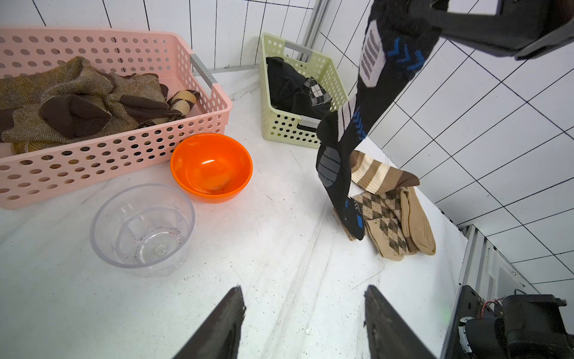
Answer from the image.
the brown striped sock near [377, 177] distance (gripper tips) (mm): 418
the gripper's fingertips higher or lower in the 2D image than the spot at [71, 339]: higher
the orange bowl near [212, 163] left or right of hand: left
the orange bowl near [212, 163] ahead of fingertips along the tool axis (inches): 10
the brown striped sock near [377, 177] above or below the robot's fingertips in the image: above
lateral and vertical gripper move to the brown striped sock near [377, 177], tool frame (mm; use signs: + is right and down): [187, 117]
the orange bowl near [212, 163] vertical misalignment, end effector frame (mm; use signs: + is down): 41
